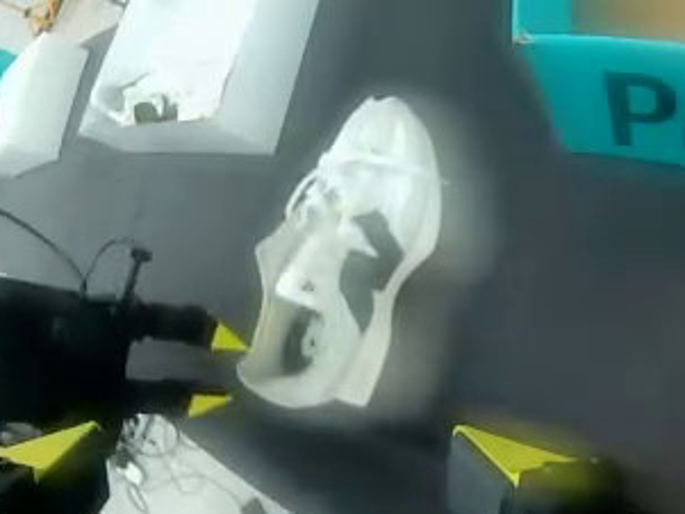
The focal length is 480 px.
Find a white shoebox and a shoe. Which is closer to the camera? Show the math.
White shoebox: at (210, 39), depth ≈ 62.7 cm
Shoe: at (360, 221), depth ≈ 38.5 cm
Comparison: 38.5 < 62.7
Answer: shoe
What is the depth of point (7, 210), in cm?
128.4
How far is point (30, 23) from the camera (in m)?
3.683
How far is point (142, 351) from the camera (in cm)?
66.3
